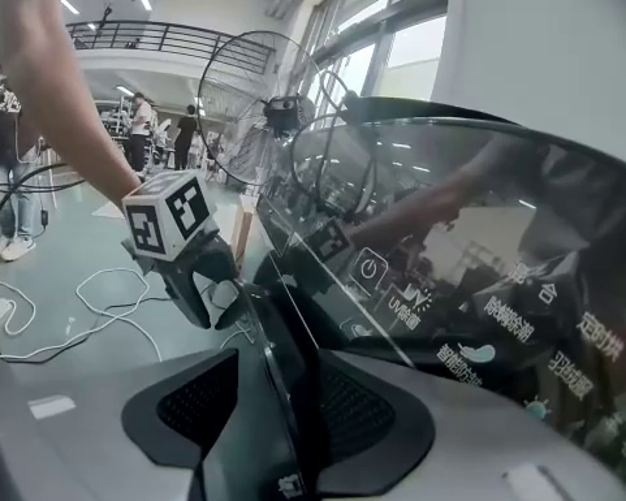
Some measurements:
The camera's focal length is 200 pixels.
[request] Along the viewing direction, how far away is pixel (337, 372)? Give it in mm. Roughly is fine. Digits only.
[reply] 76
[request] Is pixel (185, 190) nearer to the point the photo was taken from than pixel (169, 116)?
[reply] Yes
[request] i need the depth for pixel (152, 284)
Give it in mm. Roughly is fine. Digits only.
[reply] 901
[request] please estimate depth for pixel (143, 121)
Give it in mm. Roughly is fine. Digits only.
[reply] 2844
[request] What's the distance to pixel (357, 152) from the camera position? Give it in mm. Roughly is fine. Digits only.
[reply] 118
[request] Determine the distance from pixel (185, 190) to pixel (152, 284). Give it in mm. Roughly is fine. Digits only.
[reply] 1113
